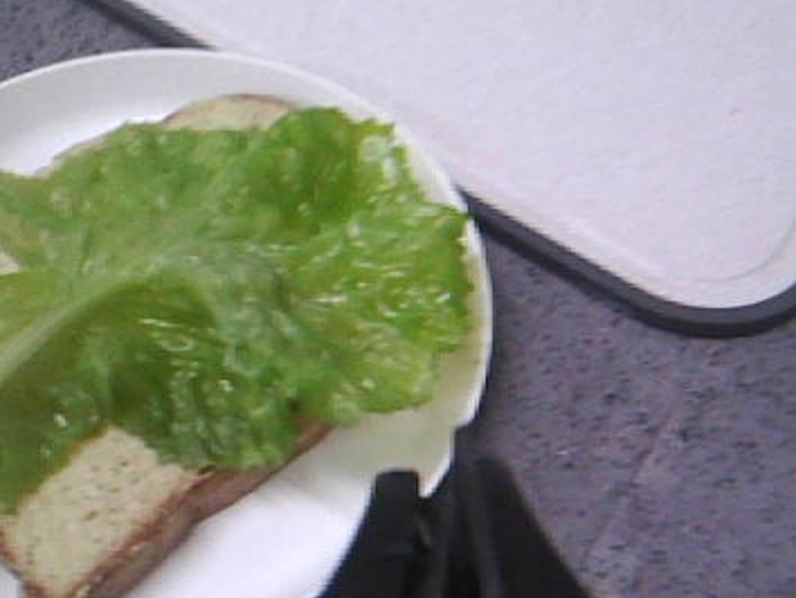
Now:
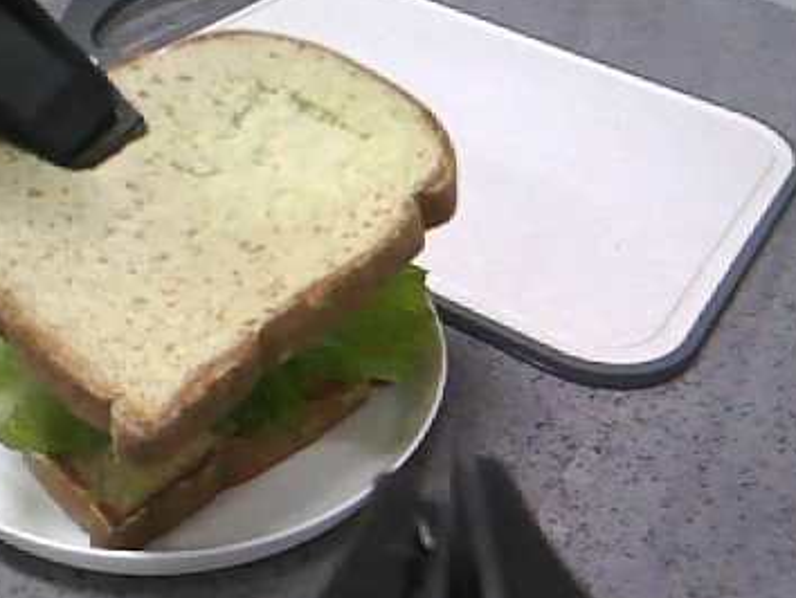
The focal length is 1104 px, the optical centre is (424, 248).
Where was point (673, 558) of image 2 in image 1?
out of view
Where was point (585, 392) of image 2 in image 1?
[674, 343]
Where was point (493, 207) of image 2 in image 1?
[570, 55]
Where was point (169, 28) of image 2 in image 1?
out of view
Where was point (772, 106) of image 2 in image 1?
out of view
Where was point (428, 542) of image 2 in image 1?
on the gripper
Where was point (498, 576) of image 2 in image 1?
on the gripper
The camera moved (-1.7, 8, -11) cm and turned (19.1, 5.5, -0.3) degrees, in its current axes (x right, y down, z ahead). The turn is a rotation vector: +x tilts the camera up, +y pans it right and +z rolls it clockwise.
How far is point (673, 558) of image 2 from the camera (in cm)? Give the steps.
Match in image 1: out of view, so can't triangulate
Depth by eye ≈ 35.6 cm
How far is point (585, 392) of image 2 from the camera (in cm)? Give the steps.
Match in image 1: (674, 343)
Lens distortion: small
Corrected for the turn = (674, 343) rotated by (-19.1, -5.5, 0.3) degrees = (579, 736)
Parallax in y = 736 − 392 = 344 px
Pixels from centre = 736 − 248 = 488 px
Depth = (focal length × move down − pixels from centre × move ahead) / parallax = (1104 × 8 − 488 × (-11)) / 344 = (8832 − (-5368)) / 344 = 14200 / 344 = 41.3 cm
